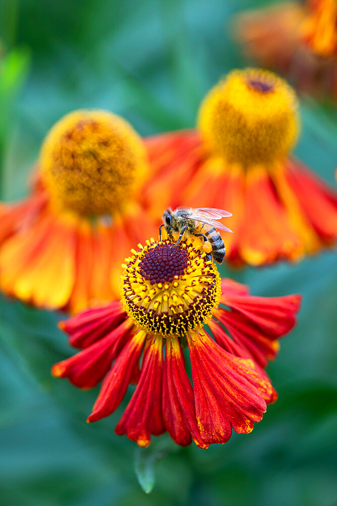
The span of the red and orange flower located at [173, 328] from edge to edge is 4 centimetres.
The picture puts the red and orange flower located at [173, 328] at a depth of 14 centimetres.
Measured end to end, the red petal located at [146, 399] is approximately 2 centimetres.
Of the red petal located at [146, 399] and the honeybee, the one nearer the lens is the red petal.
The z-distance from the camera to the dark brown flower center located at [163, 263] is 14 centimetres.
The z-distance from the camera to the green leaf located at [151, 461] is 14 centimetres.
